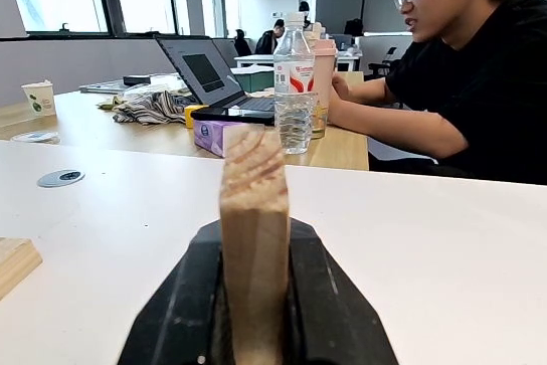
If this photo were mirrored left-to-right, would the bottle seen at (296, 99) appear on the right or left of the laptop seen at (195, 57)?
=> Left.
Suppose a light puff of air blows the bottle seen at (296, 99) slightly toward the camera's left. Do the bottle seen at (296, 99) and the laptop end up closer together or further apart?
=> Closer together.
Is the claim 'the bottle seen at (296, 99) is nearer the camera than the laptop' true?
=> Yes.
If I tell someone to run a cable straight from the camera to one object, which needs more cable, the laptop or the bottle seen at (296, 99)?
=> The laptop.
